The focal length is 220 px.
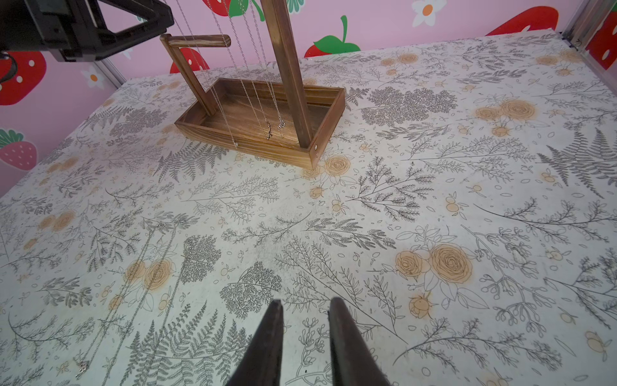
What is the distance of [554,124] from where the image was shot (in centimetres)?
29.7

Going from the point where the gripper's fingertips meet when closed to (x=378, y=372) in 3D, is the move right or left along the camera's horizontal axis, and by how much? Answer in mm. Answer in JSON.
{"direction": "right", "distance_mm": 20}

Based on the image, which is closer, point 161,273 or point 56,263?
point 161,273

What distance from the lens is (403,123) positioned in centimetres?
35.6

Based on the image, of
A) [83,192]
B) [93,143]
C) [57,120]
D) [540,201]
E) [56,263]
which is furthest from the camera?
[57,120]

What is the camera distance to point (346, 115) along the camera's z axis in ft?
1.296

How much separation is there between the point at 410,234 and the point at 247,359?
0.236 meters

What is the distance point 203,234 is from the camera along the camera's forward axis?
1.025ft

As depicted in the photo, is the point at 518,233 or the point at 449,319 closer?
the point at 449,319

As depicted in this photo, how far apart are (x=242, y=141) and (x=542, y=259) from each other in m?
0.403

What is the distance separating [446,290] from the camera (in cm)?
21.5

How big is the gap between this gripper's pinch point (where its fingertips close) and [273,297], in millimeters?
167

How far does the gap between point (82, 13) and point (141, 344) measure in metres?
0.306

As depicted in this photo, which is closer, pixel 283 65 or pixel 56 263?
pixel 283 65

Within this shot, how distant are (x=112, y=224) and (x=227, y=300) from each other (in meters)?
0.260

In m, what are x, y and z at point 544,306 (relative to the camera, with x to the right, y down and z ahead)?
(0.215, 0.098, 0.194)

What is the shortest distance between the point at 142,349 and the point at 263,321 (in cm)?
26.1

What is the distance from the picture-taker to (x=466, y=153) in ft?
0.982

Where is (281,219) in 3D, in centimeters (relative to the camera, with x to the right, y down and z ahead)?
(-3.1, 4.0, 29.9)

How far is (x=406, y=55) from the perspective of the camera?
0.467 meters

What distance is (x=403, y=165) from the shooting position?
1.014 ft

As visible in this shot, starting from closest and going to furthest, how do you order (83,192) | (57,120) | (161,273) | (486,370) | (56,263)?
(486,370)
(161,273)
(56,263)
(83,192)
(57,120)

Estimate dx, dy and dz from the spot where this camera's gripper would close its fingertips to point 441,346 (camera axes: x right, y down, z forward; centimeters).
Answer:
(12.2, 8.1, 9.8)

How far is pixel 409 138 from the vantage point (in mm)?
334

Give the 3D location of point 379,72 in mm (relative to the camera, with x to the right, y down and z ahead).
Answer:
(157, -225, 451)

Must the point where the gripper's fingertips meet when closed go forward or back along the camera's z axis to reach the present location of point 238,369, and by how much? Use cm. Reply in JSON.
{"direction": "back", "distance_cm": 3.4}

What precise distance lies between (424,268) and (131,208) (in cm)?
45.0
